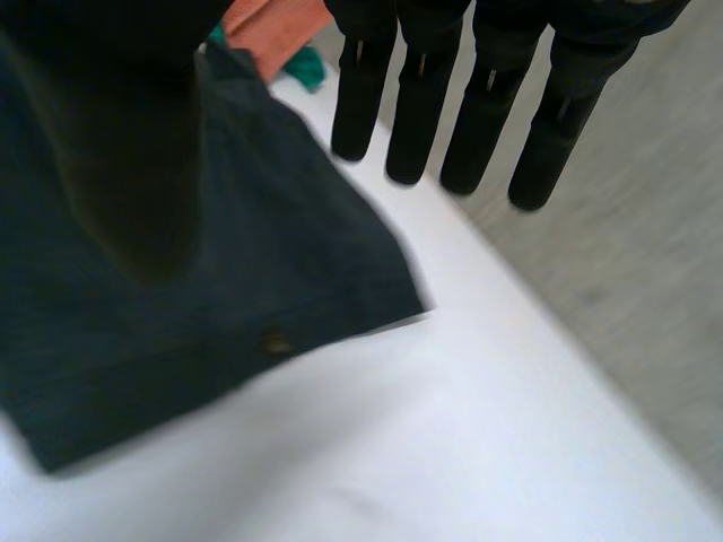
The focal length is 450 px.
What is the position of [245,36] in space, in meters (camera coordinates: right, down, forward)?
(-0.147, -0.303, 0.580)

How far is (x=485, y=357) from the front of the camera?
1.658ft

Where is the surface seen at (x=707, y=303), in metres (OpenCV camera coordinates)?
(0.450, 0.046, 0.566)

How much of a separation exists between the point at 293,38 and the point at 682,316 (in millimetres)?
669

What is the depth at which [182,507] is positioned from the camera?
9.43 inches

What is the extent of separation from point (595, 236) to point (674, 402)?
0.249 meters

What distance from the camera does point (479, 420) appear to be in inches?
16.72

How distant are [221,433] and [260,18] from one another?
0.541 metres

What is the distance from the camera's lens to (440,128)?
777 mm

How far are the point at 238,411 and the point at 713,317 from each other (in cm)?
59.8

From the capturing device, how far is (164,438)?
25.7 cm

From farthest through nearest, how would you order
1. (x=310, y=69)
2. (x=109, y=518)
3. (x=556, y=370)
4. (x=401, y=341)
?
(x=310, y=69) → (x=556, y=370) → (x=401, y=341) → (x=109, y=518)

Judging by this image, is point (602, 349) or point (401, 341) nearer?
point (401, 341)

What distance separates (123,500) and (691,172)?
68.5cm

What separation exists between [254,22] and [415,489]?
58.2 centimetres

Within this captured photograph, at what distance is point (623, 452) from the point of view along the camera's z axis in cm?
53.9

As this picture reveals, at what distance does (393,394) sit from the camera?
1.258ft

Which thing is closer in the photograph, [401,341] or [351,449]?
[351,449]

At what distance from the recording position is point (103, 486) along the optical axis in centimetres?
22.7

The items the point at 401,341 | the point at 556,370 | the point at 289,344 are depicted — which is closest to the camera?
the point at 289,344

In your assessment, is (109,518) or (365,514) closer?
(109,518)

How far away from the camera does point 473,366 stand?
48.0 centimetres

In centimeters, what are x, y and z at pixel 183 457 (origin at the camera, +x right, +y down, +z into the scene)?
(-10.1, 11.1, 25.6)
